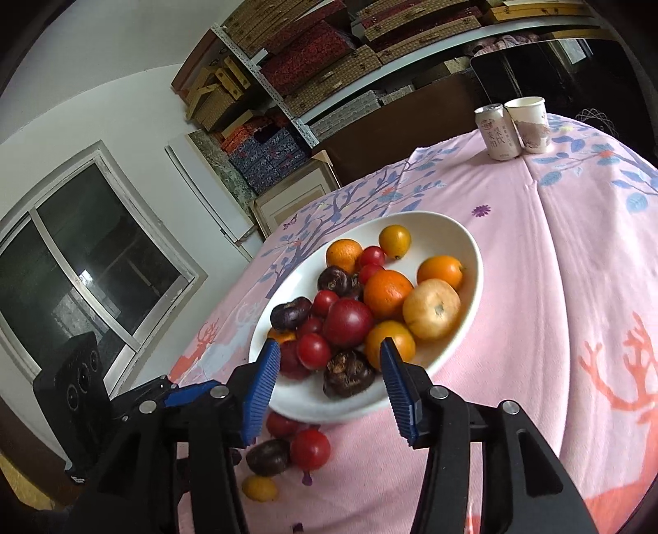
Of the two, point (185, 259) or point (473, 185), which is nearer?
point (473, 185)

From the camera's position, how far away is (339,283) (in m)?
0.271

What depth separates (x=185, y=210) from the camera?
51.43 inches

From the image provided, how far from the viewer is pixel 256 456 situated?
6.07 inches

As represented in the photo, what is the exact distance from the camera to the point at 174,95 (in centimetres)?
124.5

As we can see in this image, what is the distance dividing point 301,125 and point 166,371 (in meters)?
1.481

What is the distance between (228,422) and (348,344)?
0.433 feet

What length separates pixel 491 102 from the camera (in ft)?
2.225

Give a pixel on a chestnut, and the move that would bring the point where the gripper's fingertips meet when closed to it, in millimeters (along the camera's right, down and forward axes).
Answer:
(267,457), offset (-49, 97, 23)

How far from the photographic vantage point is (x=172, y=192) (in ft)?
4.105

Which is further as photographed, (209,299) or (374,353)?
(209,299)

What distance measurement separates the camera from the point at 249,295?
0.494 meters

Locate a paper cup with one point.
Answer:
[530,123]

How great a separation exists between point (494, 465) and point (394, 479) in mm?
102

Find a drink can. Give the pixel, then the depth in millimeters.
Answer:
(496, 131), 281 millimeters

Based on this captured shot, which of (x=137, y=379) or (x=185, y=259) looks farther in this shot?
(x=185, y=259)

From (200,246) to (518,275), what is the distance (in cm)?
153.0

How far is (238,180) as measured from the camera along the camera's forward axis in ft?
5.226

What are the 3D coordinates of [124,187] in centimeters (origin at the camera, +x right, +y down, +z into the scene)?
(-122.4, -55.4, 105.4)

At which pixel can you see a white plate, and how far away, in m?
(444, 234), 0.233 m

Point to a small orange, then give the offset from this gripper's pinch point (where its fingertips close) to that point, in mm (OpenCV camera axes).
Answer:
[259, 488], offset (-56, 124, 10)

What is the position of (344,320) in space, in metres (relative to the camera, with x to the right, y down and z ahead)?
(0.010, 0.030, 0.187)
